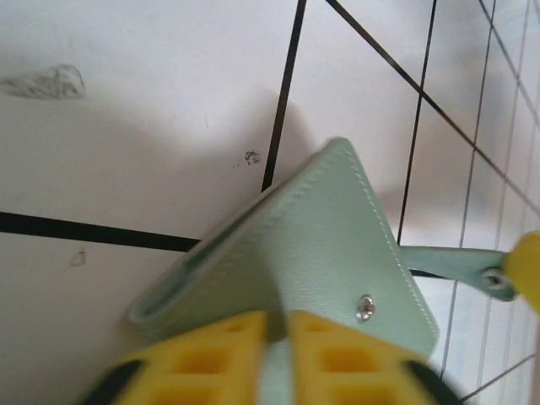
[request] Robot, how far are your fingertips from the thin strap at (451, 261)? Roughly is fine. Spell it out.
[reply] three inches
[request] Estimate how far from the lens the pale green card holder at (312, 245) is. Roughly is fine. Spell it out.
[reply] four inches
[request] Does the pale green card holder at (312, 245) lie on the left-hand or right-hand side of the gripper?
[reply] right
